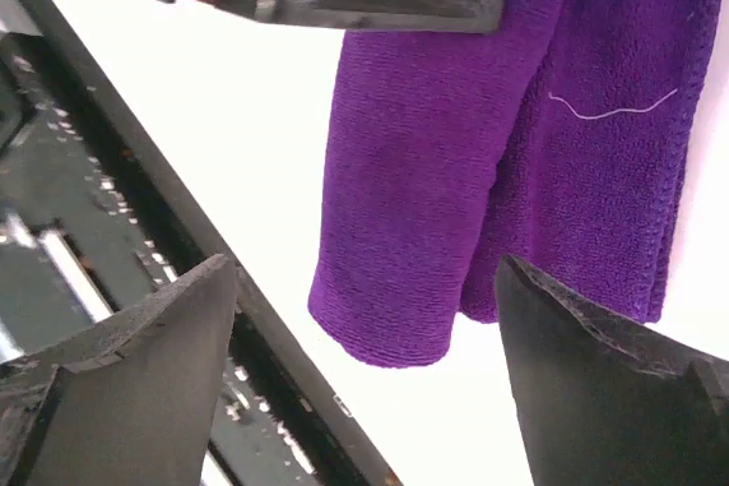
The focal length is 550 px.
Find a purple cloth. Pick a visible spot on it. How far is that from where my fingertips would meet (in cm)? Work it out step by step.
Where the fingertips would meet: at (365, 264), depth ~ 14.9 cm
Purple cloth: at (473, 176), depth ~ 17.3 cm
Forward = object depth - fingertip depth = 17.3 - 14.9 = 2.4 cm
Right of the fingertips ~ 3.4 cm
Down from the fingertips ~ -2.5 cm
Total distance = sqrt(forward**2 + right**2 + down**2) = sqrt(2.4**2 + 3.4**2 + (-2.5)**2) = 4.9 cm
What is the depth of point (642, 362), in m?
0.08
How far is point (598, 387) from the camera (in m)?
0.08
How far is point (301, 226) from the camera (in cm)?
23.6
